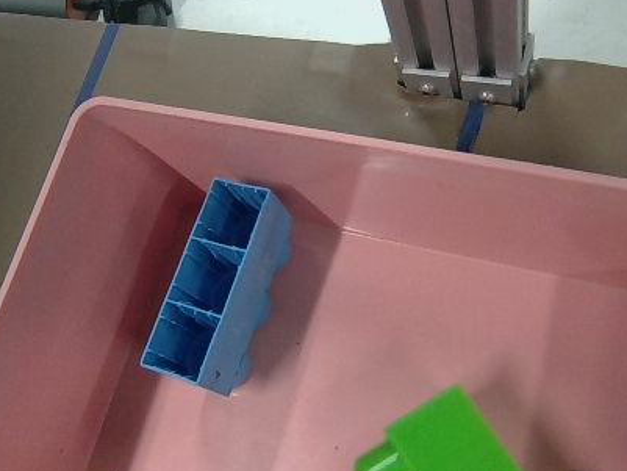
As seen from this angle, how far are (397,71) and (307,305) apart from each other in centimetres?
13.4

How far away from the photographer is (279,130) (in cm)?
29.7

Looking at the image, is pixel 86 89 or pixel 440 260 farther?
pixel 86 89

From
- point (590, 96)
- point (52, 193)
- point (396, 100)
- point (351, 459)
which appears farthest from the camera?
point (396, 100)

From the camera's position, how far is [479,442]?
0.982 feet

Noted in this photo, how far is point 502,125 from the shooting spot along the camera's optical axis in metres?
0.383

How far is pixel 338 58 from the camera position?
16.77 inches

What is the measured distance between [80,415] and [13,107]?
0.750 ft

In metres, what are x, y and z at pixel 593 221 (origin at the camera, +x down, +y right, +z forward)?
(-0.005, 0.108, 0.284)

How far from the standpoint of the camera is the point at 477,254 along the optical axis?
0.357 meters

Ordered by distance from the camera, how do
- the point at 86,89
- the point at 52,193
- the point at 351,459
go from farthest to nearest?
the point at 86,89 → the point at 351,459 → the point at 52,193

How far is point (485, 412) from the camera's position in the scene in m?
0.339

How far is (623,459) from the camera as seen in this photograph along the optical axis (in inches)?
12.54

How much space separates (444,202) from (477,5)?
0.287 ft

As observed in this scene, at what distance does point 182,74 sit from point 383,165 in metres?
0.207

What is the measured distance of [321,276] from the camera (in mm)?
382

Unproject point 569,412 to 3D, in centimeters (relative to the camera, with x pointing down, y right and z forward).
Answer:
(7.9, 11.4, 33.0)

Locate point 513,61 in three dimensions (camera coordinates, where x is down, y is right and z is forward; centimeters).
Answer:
(-8.3, 9.5, 34.9)

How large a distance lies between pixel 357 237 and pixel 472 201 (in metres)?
0.095

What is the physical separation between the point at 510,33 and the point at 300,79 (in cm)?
13.8

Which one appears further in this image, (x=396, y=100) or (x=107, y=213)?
(x=396, y=100)

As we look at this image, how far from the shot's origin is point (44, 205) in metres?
0.323

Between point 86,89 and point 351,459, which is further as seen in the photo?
point 86,89
